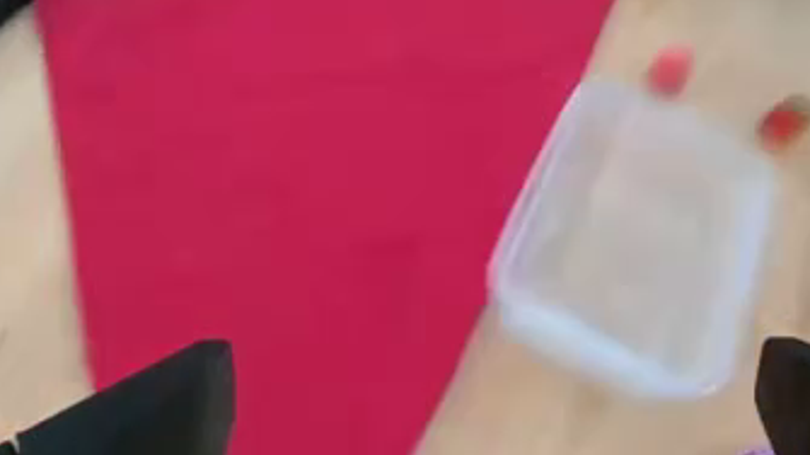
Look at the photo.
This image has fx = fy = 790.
Question: With the gripper opened to 8 cm, will the tub fit between the fingers? Yes or no?
Answer: no

